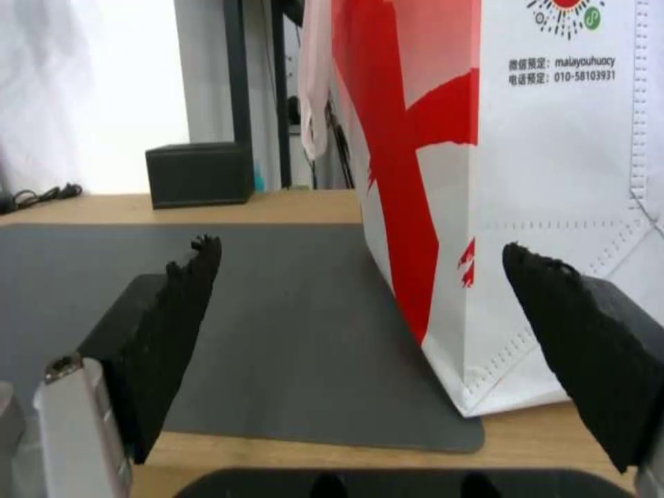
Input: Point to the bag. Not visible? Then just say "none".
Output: column 553, row 172
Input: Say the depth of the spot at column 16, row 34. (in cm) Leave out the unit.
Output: 81.8
